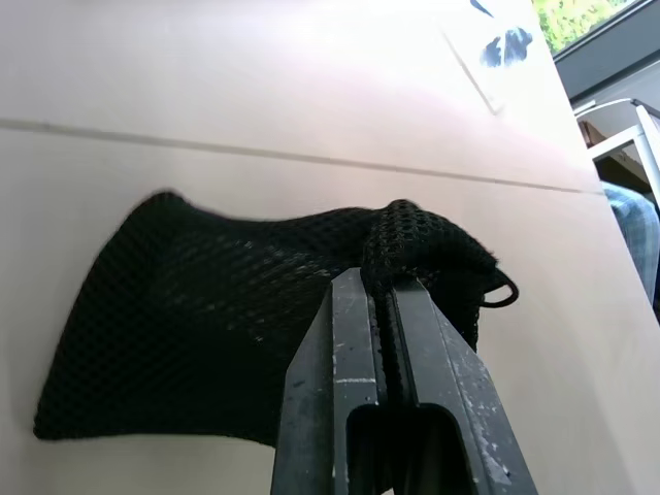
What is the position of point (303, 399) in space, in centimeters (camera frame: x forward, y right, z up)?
(6.0, -0.4, -2.2)

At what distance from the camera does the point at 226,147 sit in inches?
8.08

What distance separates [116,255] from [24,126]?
0.063 meters

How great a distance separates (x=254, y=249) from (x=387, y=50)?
0.873ft

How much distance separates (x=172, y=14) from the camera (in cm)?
20.9

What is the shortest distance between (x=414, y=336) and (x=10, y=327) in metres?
0.136

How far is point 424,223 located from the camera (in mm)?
103

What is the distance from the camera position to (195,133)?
196 mm

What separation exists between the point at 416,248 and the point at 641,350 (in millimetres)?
522

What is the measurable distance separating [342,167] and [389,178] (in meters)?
0.041

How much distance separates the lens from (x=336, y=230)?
120 millimetres

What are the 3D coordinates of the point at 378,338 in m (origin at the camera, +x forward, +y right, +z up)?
(0.071, 0.008, -0.016)

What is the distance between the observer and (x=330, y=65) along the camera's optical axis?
278 millimetres

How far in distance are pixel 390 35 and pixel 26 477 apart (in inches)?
14.22

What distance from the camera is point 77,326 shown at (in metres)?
0.130

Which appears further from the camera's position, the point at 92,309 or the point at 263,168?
the point at 263,168

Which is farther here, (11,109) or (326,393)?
(11,109)

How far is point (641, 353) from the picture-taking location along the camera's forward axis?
1.525 ft

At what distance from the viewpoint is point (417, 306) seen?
0.075 meters

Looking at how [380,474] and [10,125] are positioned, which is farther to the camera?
[10,125]

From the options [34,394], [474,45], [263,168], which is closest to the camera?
[34,394]

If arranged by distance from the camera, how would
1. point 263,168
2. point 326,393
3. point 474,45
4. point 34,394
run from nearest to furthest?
point 326,393, point 34,394, point 263,168, point 474,45

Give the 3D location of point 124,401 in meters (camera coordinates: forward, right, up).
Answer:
(0.129, -0.067, -0.050)
